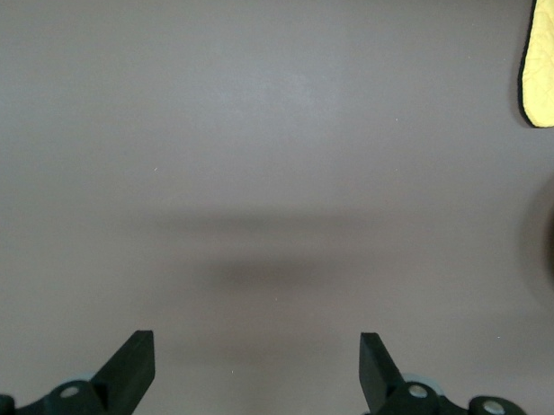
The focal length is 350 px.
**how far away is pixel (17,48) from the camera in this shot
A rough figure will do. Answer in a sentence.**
The distance between the lens and pixel (17,48) is 0.50 m.

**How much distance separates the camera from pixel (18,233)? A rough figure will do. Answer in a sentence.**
In this image, the depth of pixel (18,233) is roughly 0.54 m.

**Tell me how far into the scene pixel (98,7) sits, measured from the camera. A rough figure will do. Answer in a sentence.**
Pixel (98,7) sits 0.49 m from the camera.

